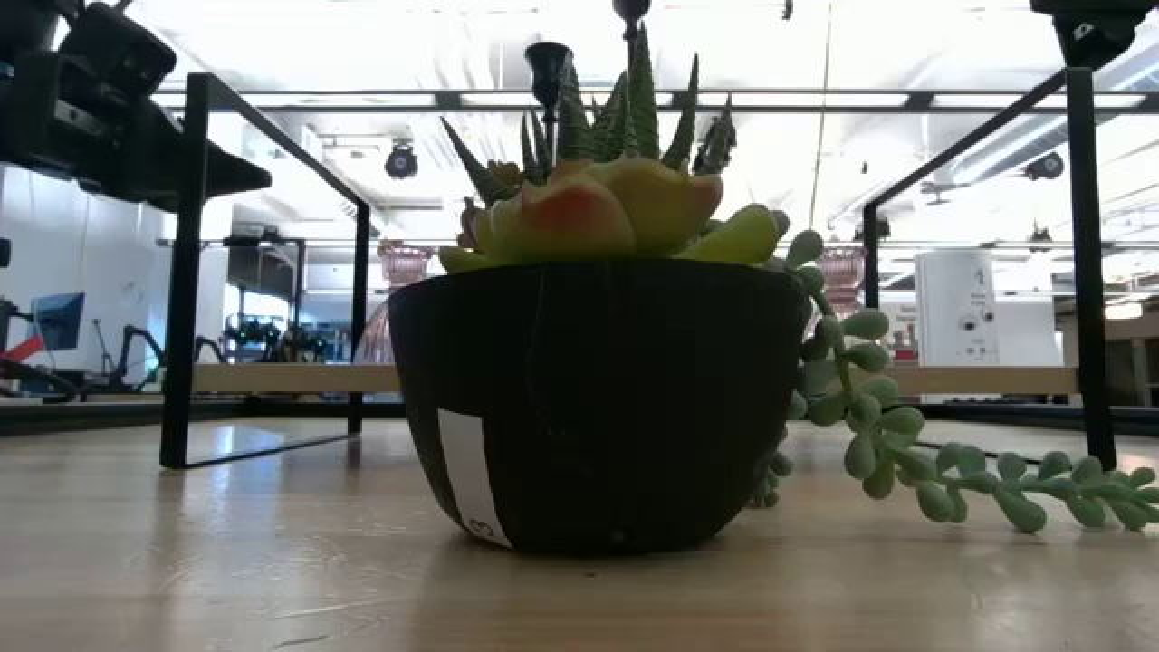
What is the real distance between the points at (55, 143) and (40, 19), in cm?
12.2
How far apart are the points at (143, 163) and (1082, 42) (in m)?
0.71
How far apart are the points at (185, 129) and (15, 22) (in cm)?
10.8
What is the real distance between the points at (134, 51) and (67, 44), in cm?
3.4
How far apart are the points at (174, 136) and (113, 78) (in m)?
0.06
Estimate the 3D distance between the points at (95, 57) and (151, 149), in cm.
6.1
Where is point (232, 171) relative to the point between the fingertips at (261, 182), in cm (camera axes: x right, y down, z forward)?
-1.3, -0.4, -1.2
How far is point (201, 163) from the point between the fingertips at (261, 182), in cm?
3.6
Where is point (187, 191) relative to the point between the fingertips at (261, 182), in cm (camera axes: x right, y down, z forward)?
-3.8, 1.1, -2.1
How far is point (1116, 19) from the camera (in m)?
0.41
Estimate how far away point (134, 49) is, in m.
0.38
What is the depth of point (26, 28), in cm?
38.0
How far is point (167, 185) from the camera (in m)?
0.38
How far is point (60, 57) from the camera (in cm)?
30.8
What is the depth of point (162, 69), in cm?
41.6
